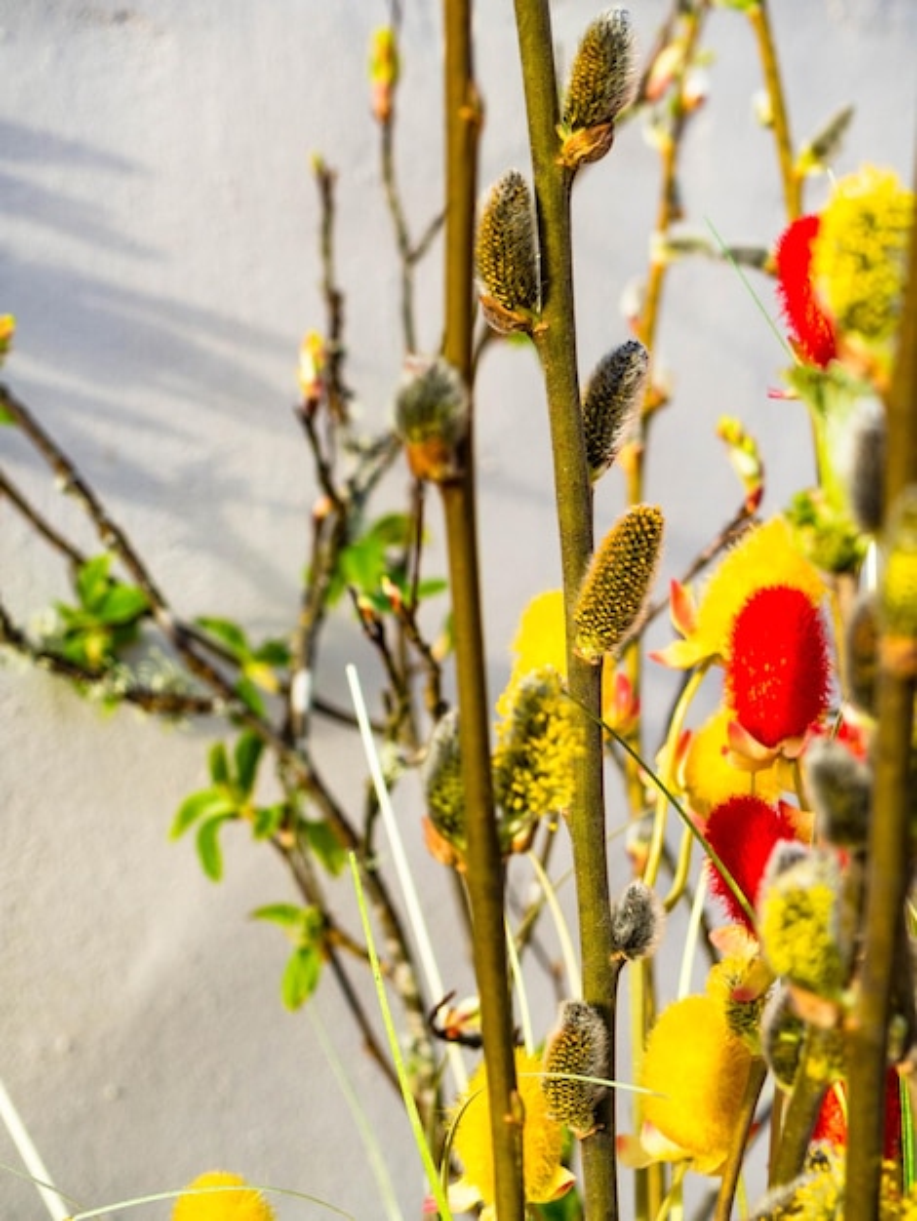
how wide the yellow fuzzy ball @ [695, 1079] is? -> 2.3cm
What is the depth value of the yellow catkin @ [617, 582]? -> 36.2cm
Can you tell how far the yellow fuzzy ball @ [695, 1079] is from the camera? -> 42.5cm
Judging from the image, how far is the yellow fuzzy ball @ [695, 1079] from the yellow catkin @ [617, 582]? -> 12.8cm
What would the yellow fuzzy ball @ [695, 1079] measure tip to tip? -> 3.9cm
